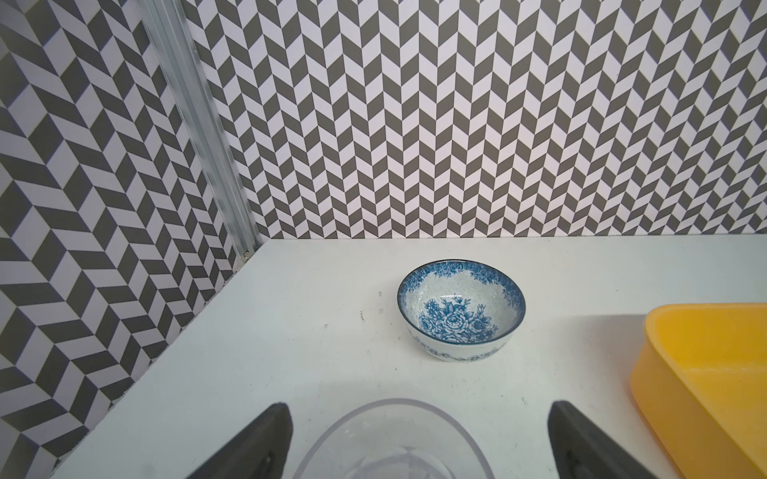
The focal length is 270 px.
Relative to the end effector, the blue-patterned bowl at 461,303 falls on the right.
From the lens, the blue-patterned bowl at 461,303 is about 31.4 centimetres away.
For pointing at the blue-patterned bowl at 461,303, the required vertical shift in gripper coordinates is down.
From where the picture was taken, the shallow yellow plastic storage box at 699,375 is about 22.9 centimetres away.
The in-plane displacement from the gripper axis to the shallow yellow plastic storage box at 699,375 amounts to 26.2 centimetres right and 10.7 centimetres down.
